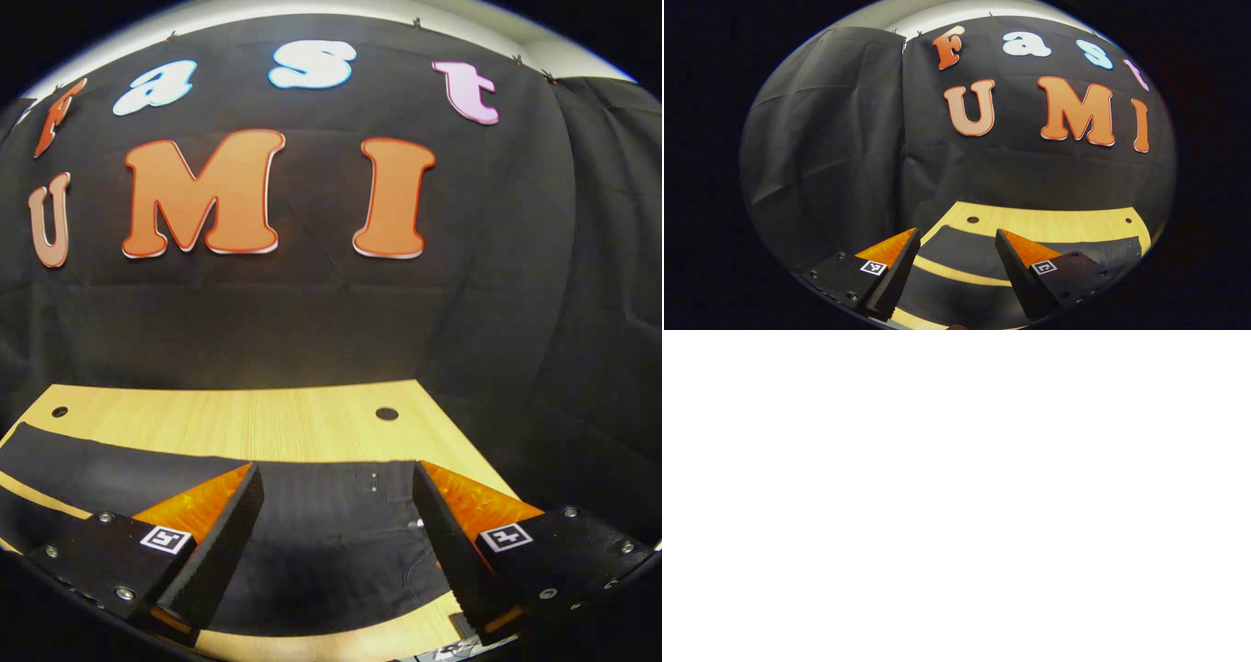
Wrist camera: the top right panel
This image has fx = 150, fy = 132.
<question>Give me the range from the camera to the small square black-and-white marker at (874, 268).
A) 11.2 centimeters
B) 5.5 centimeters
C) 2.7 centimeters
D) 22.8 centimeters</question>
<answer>B) 5.5 centimeters</answer>
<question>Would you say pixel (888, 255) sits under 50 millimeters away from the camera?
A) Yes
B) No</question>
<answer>B) No</answer>
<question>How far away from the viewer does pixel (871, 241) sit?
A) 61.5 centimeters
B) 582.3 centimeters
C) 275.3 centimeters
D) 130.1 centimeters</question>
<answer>A) 61.5 centimeters</answer>
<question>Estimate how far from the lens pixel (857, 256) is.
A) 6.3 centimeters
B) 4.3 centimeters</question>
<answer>A) 6.3 centimeters</answer>
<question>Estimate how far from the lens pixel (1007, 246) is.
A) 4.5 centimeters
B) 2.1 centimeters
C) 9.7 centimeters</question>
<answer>C) 9.7 centimeters</answer>
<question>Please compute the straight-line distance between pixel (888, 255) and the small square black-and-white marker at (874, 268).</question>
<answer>2.4 centimeters</answer>
